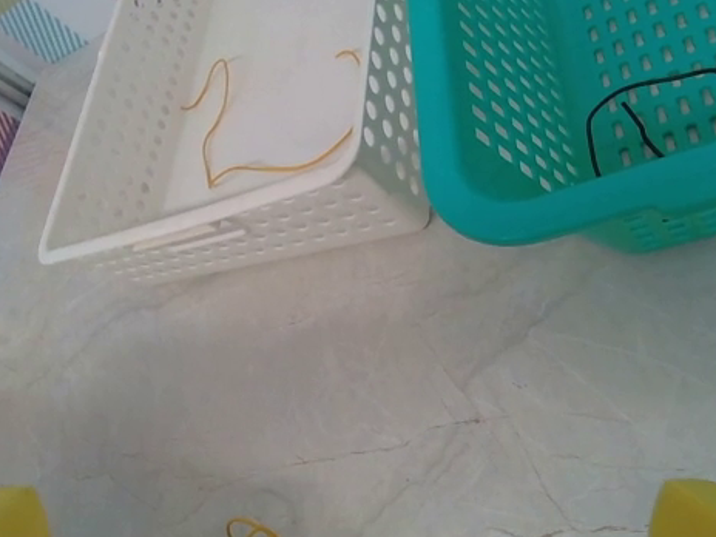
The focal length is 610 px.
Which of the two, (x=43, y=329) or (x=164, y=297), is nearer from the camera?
(x=164, y=297)

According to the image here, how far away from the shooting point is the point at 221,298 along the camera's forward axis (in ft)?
1.292

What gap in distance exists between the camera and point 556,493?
237 millimetres

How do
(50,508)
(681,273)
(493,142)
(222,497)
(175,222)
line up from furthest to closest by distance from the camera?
(50,508), (222,497), (175,222), (681,273), (493,142)

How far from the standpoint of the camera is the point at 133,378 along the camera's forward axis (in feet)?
1.358

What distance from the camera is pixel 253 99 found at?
456 millimetres

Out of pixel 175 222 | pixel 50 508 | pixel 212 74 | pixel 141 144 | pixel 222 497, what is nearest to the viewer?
pixel 175 222

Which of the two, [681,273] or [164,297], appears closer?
[681,273]

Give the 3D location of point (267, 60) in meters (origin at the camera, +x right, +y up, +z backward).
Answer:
(-0.069, 0.158, -0.464)

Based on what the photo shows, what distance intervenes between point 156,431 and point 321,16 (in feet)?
1.025

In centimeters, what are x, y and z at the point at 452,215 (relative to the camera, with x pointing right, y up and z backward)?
(2.8, 1.6, -18.4)

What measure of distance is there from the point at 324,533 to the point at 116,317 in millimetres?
255

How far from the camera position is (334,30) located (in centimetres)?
43.0

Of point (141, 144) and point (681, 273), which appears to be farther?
point (141, 144)

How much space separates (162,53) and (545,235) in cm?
42.4

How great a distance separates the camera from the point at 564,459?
240 millimetres

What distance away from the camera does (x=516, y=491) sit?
246 mm

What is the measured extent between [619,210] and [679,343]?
0.343 ft

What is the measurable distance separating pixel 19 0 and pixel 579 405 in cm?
70.9

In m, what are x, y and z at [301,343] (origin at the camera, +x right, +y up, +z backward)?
(-0.032, -0.042, -0.341)

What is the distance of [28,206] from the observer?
0.625 m

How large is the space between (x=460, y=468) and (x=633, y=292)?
0.103 meters

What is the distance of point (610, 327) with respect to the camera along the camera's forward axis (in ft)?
0.820
